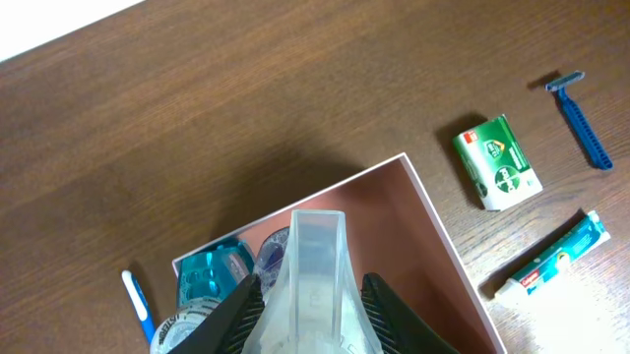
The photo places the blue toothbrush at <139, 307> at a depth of 29.5 cm.
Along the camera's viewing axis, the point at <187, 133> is 33.2 cm out.
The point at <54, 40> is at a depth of 33.7 cm.
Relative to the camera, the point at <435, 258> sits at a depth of 28.3 cm.
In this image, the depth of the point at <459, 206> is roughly 34.0 cm.
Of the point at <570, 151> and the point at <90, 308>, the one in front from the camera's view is the point at <90, 308>.
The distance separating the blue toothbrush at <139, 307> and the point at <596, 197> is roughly 49.0 cm.
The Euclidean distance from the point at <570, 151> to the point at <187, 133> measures 42.3 cm.
